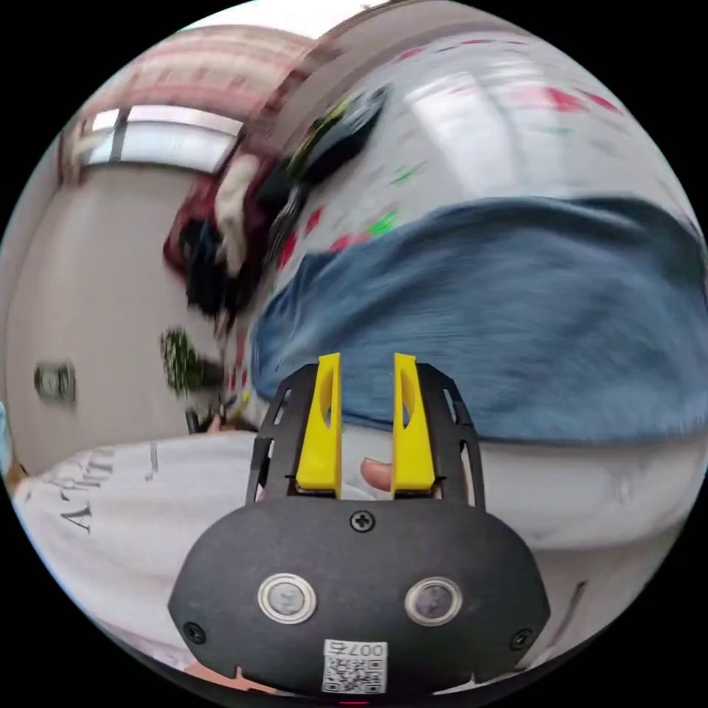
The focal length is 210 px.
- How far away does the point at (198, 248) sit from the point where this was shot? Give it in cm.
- I'd say 54.5 centimetres.
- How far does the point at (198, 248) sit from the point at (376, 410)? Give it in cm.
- Roughly 80.2 centimetres.
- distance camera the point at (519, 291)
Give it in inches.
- 5.4 inches, roughly.
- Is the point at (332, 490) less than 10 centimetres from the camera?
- Yes.
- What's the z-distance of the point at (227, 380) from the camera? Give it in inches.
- Roughly 44.5 inches.
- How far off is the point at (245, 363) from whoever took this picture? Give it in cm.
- 79.9 centimetres from the camera.
